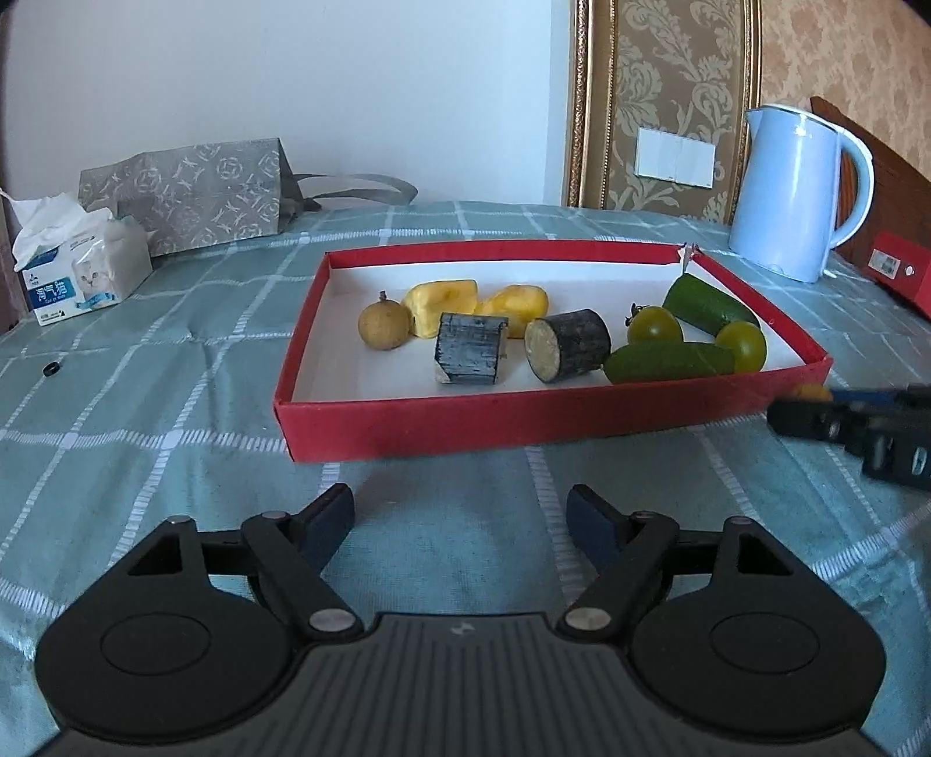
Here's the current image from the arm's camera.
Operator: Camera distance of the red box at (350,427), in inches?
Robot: 6.6 inches
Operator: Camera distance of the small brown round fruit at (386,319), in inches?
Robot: 9.4 inches
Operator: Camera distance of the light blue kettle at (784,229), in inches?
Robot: 16.8 inches
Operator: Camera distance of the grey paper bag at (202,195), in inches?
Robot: 16.0 inches
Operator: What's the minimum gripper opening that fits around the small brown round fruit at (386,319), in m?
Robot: 0.030 meters
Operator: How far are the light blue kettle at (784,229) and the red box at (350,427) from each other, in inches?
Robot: 22.8 inches
